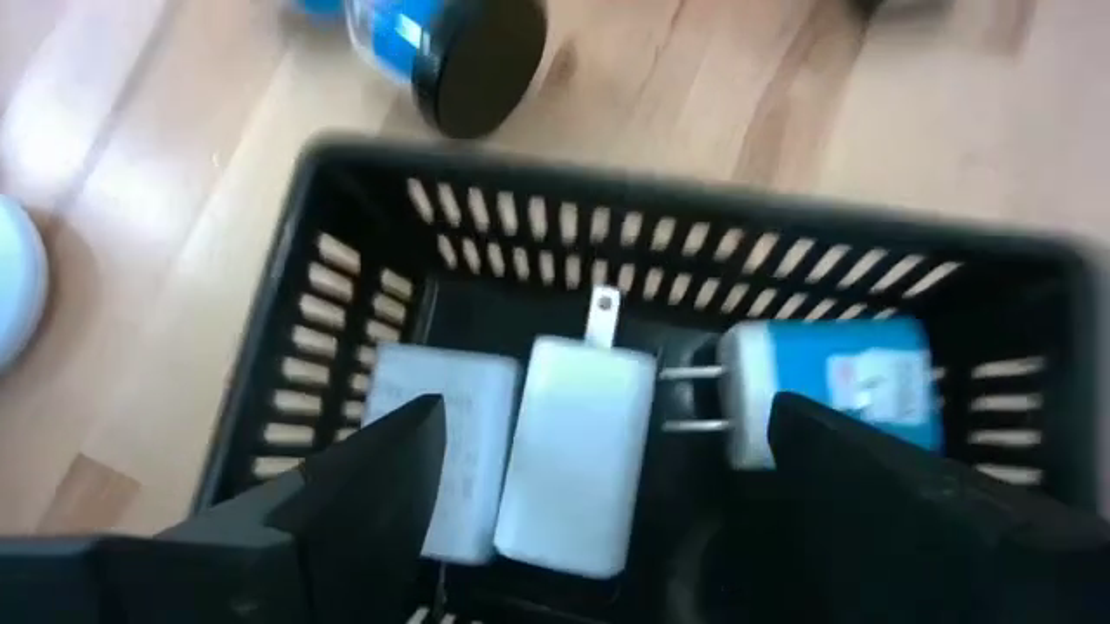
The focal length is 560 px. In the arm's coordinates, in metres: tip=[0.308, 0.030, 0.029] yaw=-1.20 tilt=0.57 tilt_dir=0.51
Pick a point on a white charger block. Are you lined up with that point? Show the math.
White charger block: pixel (573, 479)
Going straight down, the gripper lands at: (612, 416)
Offset right in the picture: about -0.008 m
Offset up in the picture: about -0.013 m
Picture right, in the arm's axes = (cos(yaw), sin(yaw)) = (cos(-1.20), sin(-1.20)) = (0.362, -0.932)
Picture up, in the arm's axes = (-sin(yaw), cos(yaw)) = (0.932, 0.362)
Move = offset right * picture right + offset up * picture up = -0.008 * (0.362, -0.932) + (-0.013) * (0.932, 0.362) = (-0.015, 0.003) m
Goal = tip + move = (0.308, 0.030) + (-0.015, 0.003) = (0.293, 0.033) m
Distance to move = sqrt((-0.015)^2 + 0.003^2) = 0.015 m
Lined up (within 0.02 m)? 0.015 < 0.02, so yes
